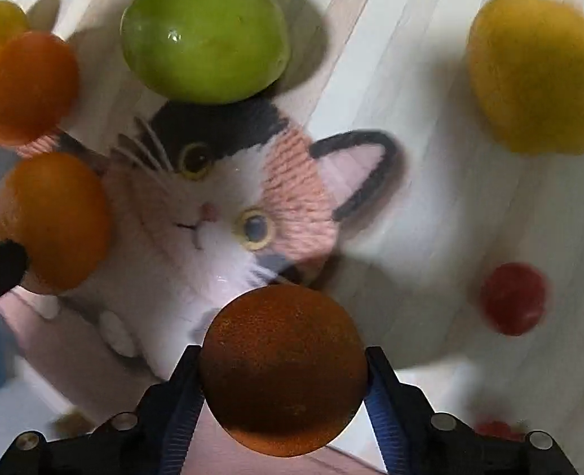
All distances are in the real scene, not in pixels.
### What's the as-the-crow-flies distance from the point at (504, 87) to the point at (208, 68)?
roughly 86 mm

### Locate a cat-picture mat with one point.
(217, 197)

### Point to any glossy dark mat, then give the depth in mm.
I'd need a view that shows the glossy dark mat, and this one doesn't.

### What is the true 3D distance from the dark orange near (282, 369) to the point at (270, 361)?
Close to 4 mm.

